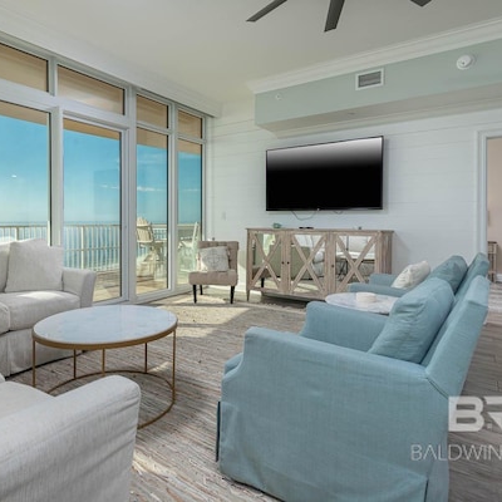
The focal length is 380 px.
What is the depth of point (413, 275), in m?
2.818
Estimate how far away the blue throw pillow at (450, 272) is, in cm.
217.4
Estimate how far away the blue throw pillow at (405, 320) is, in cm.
131.9
